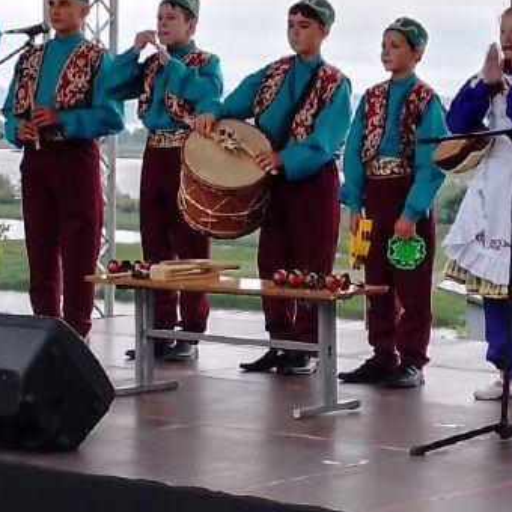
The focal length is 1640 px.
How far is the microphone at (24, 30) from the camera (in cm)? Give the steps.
Opposite edges: (4, 33), (46, 25)
Actual size across the line of sight ≈ 14.9 cm
Apparent size = √((46 - 4)² + (33 - 25)²) = 43 px
Depth = focal length · actual size / apparent size = 1640 · 14.9 / 43 = 568.3 cm
